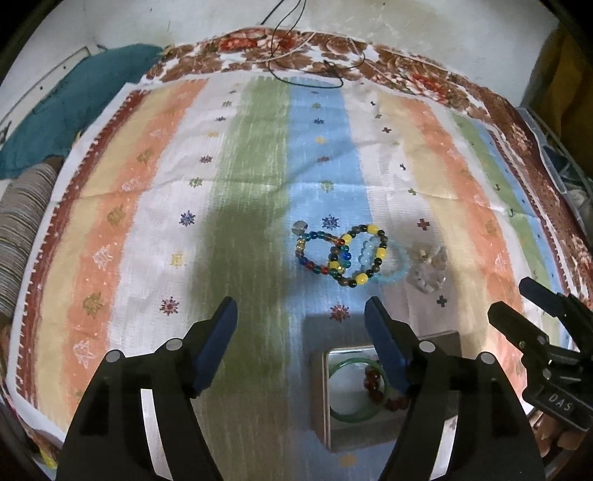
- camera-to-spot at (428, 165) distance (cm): 37
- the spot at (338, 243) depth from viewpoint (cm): 28
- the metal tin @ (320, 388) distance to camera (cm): 16
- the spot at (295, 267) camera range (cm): 26
